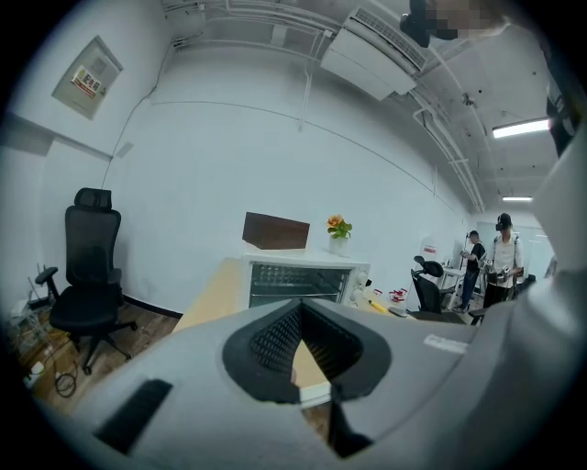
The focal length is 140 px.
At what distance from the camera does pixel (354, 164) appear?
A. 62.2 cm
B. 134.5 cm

B.

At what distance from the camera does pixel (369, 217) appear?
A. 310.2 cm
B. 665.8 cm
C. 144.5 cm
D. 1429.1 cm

C.

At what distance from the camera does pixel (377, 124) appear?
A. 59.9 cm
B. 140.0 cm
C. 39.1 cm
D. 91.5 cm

B.

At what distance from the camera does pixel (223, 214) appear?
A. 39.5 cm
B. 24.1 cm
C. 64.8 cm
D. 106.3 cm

D.

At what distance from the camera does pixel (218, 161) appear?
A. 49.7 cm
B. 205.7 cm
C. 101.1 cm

C.

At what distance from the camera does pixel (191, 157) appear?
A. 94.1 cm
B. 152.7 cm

A.

